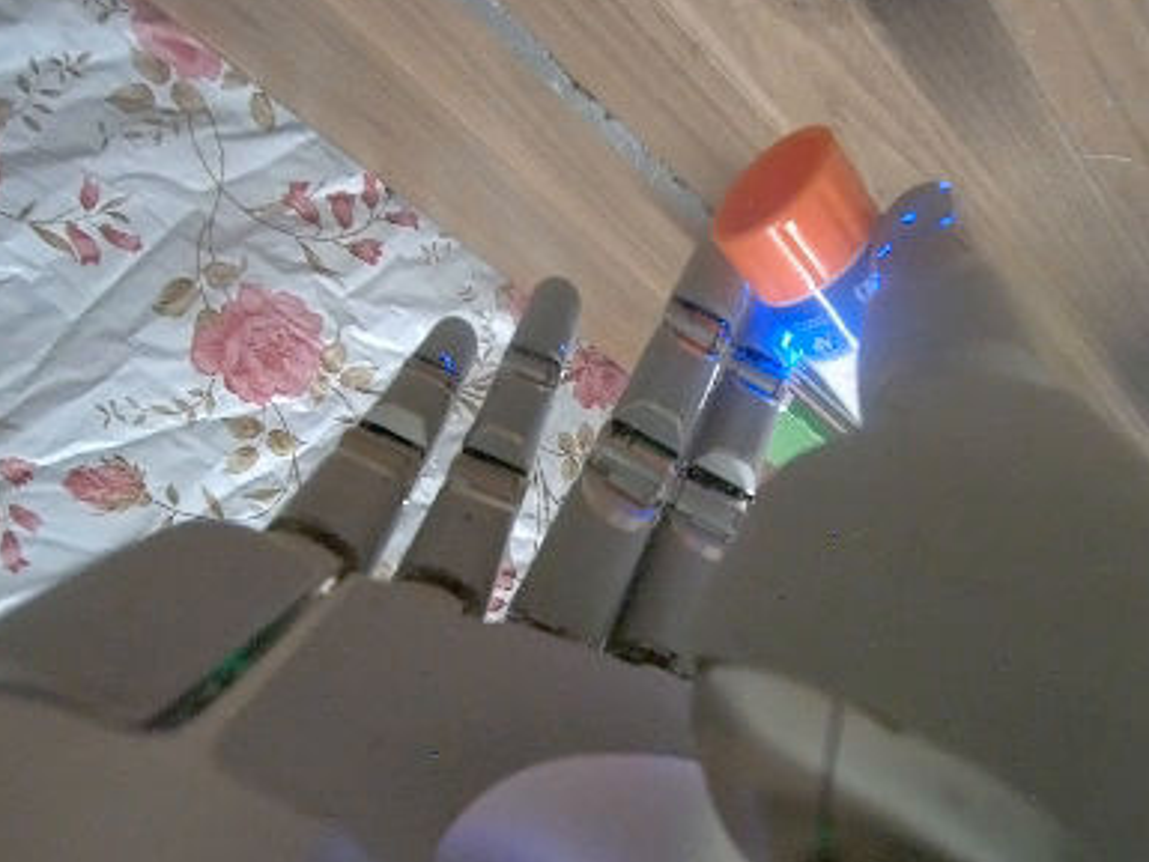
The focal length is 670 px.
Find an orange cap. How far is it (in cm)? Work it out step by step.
Pixel: (798, 216)
Endpoints: (752, 161), (840, 271)
Span in pixels = sqrt((840 - 752)^2 + (271 - 161)^2) = 141 px
Real span ≈ 2.6 cm
Distance = focal length * real span / span in pixels = 670 * 2.6 / 141 = 12.4 cm
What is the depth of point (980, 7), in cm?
17.2
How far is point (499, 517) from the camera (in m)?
0.120
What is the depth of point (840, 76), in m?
0.212
